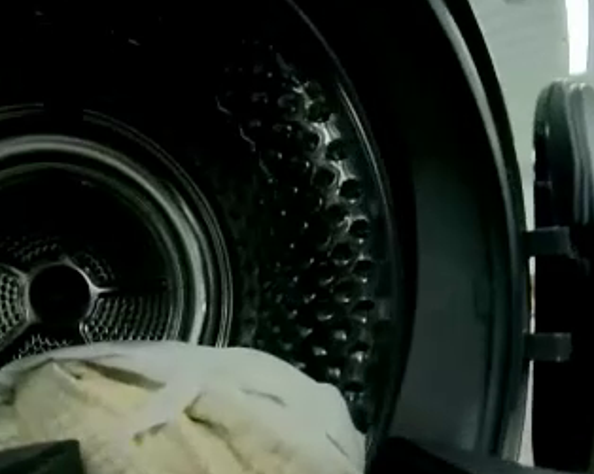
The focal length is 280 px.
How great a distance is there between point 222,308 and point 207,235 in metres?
0.139

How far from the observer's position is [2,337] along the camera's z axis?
24.2cm

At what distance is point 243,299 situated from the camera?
1.656ft

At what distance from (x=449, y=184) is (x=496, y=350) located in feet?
0.365

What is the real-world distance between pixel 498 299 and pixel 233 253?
1.407ft

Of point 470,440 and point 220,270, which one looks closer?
point 470,440

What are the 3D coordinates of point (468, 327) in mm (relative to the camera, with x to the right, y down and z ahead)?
(117, 55, 177)

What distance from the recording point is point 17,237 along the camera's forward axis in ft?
0.960

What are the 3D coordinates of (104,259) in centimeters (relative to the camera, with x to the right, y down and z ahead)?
(-30.1, 2.4, 38.8)

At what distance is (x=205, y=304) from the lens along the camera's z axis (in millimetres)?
478

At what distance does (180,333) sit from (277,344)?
0.177 m

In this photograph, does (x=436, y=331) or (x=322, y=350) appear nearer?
(x=436, y=331)

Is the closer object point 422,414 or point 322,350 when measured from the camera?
point 422,414

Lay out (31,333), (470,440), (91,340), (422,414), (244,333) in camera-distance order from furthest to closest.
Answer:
(244,333)
(91,340)
(31,333)
(422,414)
(470,440)

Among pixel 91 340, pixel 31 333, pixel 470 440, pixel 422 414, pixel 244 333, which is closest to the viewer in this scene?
pixel 470 440

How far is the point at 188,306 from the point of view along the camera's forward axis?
0.469m

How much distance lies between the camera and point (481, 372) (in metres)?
0.160

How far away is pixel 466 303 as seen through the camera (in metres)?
0.182

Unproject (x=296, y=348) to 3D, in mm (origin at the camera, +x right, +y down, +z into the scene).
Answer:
(2, 161, 394)

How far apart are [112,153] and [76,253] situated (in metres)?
0.174

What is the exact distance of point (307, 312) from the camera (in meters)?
0.398

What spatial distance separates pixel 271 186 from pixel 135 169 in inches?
9.04

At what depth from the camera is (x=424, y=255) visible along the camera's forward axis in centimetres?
21.2
